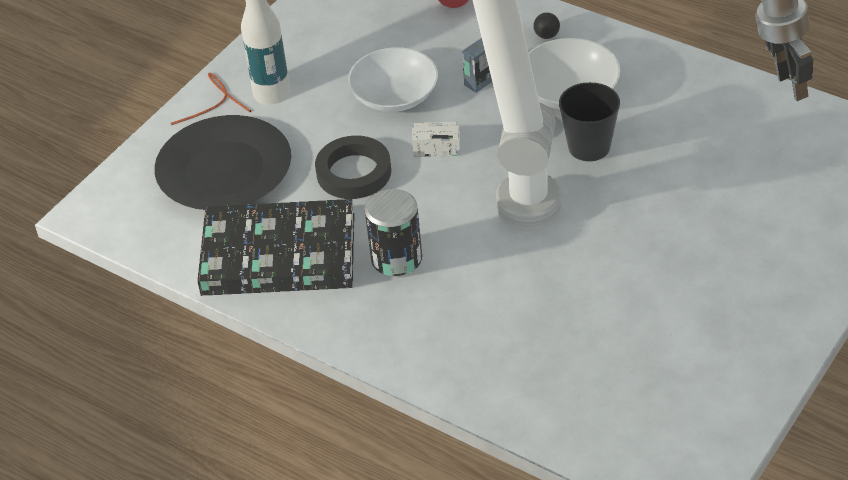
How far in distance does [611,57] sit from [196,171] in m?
0.667

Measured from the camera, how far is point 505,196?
2.532m

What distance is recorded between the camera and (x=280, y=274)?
96.86 inches

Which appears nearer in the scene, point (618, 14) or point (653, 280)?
point (653, 280)

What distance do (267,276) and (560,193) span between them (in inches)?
17.39

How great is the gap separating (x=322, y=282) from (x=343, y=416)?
0.680 meters

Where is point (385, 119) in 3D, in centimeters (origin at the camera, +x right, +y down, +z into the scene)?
(-6.0, -18.8, 271.6)

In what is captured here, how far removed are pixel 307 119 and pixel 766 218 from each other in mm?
726

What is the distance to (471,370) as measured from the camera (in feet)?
7.730

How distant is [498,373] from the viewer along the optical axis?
234.9cm

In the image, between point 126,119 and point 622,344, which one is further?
point 126,119

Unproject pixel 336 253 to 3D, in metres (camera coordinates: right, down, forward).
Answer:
(-0.124, 0.019, 2.481)

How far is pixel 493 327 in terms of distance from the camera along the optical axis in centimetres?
240.7

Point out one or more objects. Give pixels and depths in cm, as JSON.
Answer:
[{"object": "plate", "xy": [222, 162], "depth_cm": 266.7}]

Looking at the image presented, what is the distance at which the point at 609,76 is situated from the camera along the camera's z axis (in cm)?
271.8

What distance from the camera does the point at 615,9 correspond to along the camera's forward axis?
3.831m

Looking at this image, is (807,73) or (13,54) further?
(13,54)

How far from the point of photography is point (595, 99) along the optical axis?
8.602 ft
